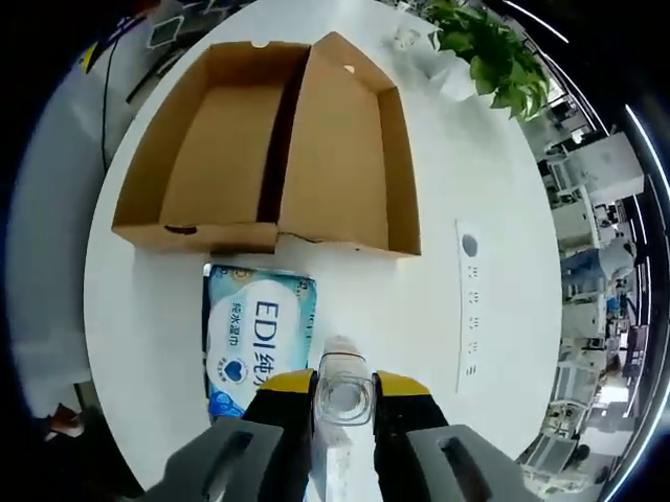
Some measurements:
Please compute the straight-line distance between the blue wipes pack located at (259, 334) and the surface at (505, 377). Use centimetres. Round it. Spell it out. Forty-eight centimetres
What is the depth value of the blue wipes pack located at (259, 334)? Use centimetres. Round it. Spell it out. Fifteen centimetres
Can you tell how far the surface at (355, 288) is from the camera? Use centimetres. Round it. Spell it out. Twenty-five centimetres
